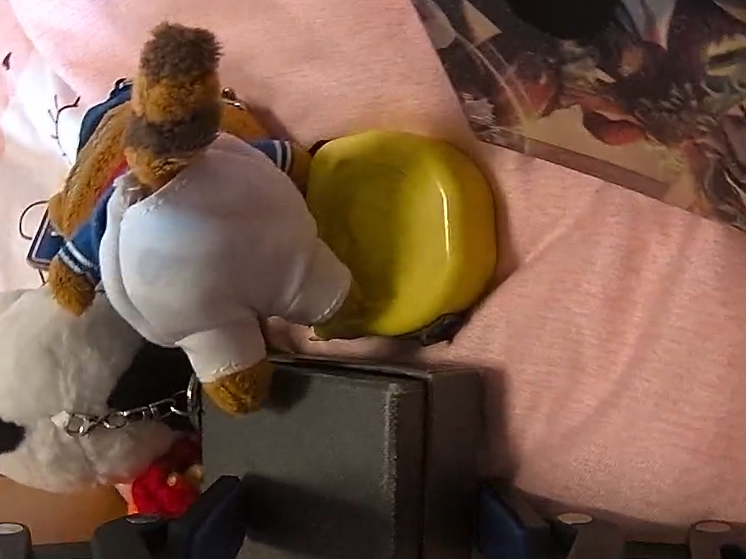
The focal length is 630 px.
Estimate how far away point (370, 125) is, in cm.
14.4
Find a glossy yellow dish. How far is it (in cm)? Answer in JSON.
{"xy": [403, 209], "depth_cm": 13.2}
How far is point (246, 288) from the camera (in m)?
0.126
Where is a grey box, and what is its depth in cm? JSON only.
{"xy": [356, 466], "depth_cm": 12.1}
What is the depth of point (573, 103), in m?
0.095
